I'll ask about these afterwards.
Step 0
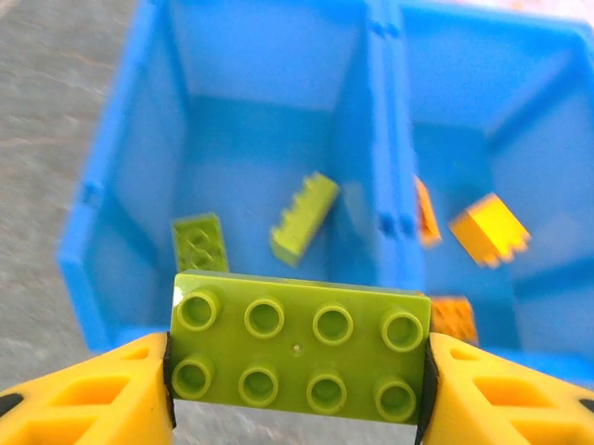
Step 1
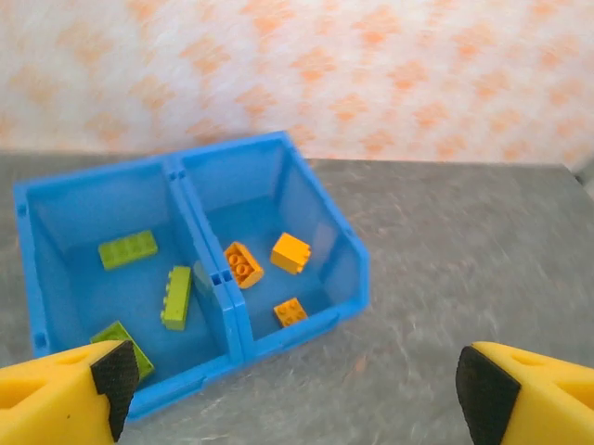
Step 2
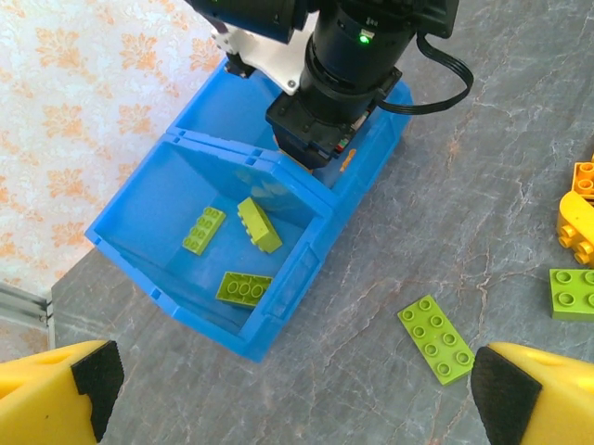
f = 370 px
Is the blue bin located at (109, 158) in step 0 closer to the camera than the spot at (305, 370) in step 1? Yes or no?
Yes.
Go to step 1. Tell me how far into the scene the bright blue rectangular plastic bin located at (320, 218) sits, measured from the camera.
438mm.
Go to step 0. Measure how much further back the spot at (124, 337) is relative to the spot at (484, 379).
126mm.
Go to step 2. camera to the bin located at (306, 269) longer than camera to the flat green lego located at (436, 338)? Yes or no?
Yes.
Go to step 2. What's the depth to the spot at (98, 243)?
392mm.
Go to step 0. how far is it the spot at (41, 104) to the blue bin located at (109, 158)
198mm.
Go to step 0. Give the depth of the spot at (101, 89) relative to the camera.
323mm.
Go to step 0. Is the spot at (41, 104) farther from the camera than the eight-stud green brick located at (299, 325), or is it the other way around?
The spot at (41, 104).
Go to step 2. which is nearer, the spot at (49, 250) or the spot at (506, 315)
The spot at (506, 315).
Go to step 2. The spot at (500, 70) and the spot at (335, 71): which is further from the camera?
The spot at (500, 70).
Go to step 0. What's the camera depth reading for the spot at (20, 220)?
270mm.
